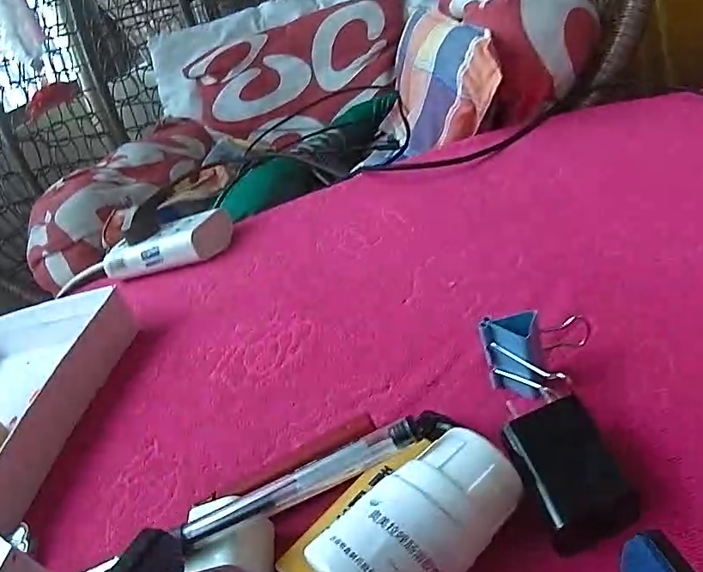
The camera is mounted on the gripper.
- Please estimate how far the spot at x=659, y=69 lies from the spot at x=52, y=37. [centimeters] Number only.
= 101.0
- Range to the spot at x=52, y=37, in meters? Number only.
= 0.782
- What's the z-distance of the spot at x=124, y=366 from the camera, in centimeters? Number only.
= 34.3
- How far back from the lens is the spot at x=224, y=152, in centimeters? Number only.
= 77.3
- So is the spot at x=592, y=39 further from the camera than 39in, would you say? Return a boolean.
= false
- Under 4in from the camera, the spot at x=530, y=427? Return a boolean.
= false
